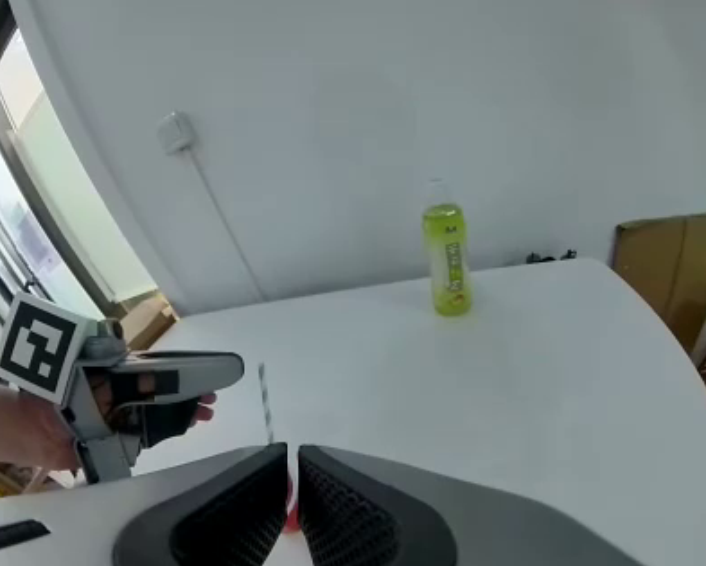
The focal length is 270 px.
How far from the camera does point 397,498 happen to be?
2.56 inches

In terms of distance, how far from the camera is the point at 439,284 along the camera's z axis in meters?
0.441

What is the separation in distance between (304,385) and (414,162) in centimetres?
49.7

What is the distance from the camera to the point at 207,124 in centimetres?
52.8

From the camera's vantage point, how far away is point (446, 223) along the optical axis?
15.08 inches

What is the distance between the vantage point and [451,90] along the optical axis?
1.609 ft

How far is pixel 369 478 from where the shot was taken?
0.076m

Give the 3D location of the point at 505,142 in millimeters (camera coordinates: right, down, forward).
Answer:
(330, -295, 534)

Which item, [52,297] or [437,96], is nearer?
[437,96]

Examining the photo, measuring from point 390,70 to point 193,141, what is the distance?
46.4 centimetres

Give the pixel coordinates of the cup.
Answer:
(291, 518)

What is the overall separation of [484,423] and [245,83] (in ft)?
2.387

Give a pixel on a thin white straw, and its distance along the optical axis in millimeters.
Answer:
(264,397), 412 millimeters

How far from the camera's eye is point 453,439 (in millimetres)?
291

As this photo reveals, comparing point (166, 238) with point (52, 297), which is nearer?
point (166, 238)

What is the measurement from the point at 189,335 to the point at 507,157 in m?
0.903

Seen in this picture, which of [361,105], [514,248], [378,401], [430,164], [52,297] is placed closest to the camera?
[378,401]

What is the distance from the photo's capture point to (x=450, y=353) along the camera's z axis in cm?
40.3

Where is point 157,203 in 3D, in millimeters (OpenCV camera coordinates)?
(-532, -236, 624)
